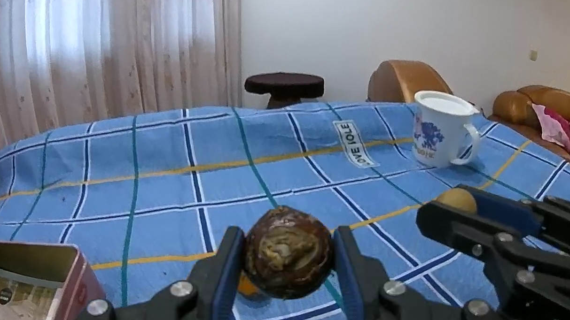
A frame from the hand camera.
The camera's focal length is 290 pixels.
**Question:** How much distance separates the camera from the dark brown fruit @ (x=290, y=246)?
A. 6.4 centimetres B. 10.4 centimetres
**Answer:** B.

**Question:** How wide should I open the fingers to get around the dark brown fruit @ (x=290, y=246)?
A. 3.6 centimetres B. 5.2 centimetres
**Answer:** A.

